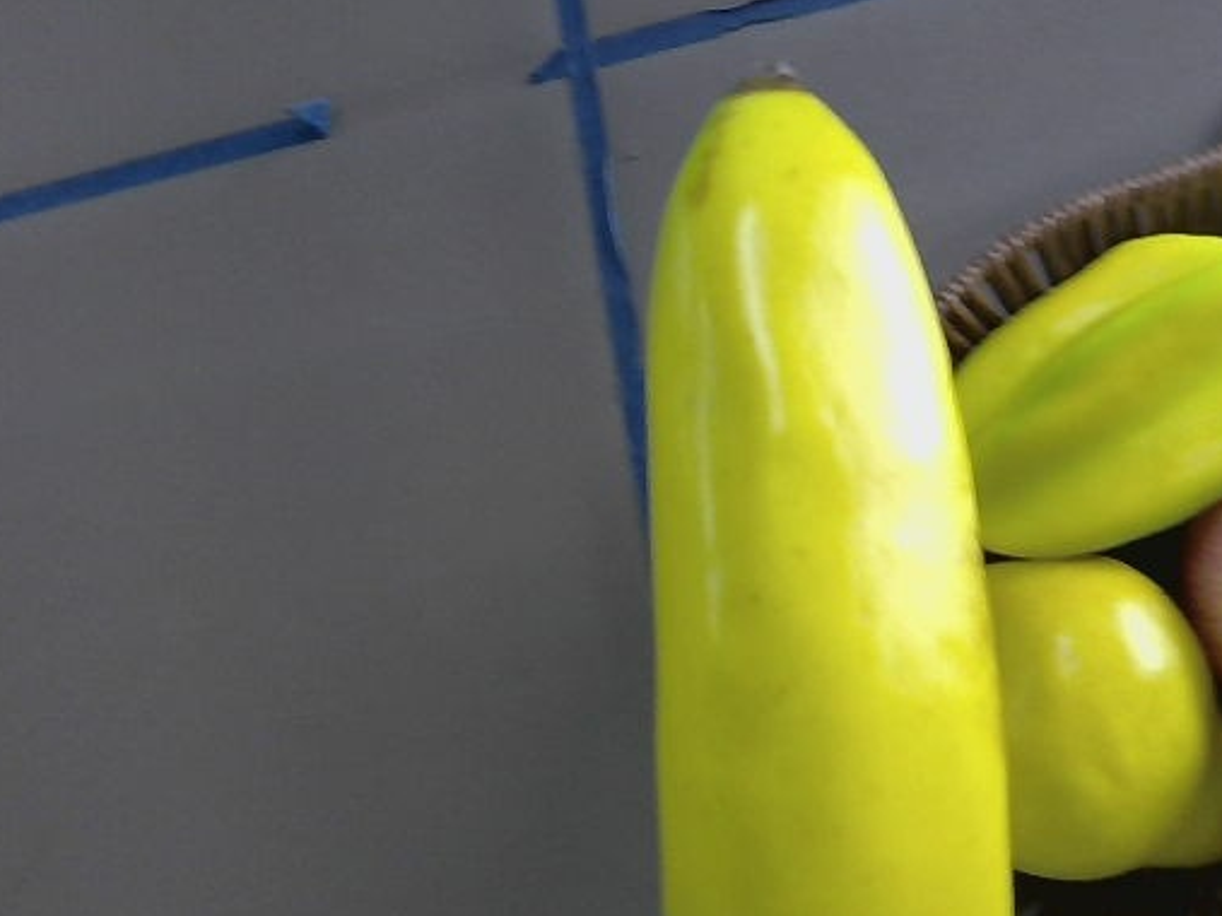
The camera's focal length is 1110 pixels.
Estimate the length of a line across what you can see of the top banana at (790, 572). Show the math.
Actual size: about 3.7 cm
Endpoints: (655, 578), (980, 564)
Size in the image = sqrt((980 - 655)^2 + (578 - 564)^2) = 325 px
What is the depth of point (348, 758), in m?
0.36
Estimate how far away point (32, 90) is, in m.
0.40
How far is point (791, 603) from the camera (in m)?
0.12
